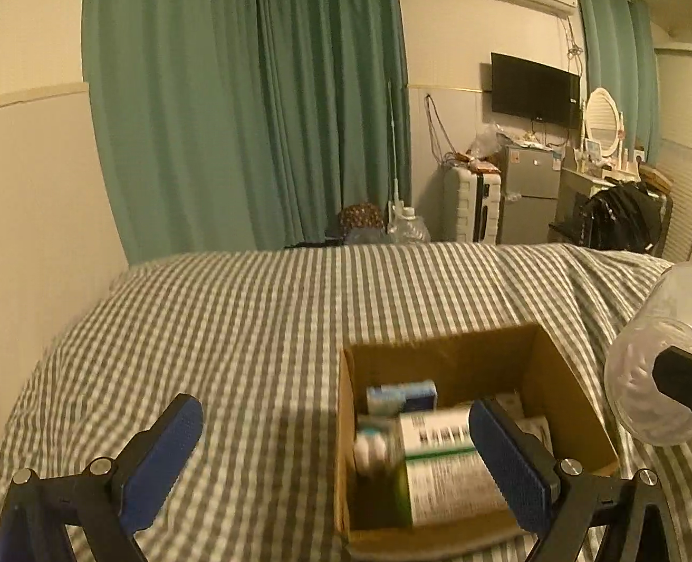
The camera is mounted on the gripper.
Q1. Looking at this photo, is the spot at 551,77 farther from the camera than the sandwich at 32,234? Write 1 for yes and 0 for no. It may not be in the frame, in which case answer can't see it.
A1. can't see it

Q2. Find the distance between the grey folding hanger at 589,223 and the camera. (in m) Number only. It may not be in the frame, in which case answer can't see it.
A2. can't see it

Q3. i need the depth for the spot at 315,28
(in m) Number only.
A3. 1.72

Q4. Can you measure the spot at 378,377 to the single open cardboard box at 575,409 (m)? Number only. It may not be in the frame, in which case answer can't see it.
A4. 0.20

Q5. Let me check the distance from the spot at 477,135 to the bed at 242,325. (in m) Number only. It may not be in the frame, in which case answer can't see it.
A5. 2.06

